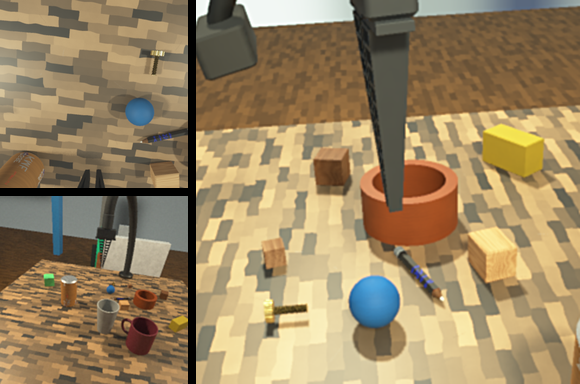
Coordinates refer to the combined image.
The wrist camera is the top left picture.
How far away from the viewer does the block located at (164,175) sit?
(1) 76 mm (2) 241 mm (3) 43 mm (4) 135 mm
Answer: 2
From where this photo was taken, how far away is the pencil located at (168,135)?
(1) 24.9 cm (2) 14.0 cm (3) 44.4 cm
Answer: 1
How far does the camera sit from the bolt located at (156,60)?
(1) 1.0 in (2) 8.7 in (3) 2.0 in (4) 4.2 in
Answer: 2
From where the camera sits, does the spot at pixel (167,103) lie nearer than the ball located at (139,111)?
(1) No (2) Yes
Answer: 1
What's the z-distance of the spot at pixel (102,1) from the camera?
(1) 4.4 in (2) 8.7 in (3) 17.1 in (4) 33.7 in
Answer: 2
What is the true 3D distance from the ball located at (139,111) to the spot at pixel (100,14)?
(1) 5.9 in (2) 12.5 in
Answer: 1
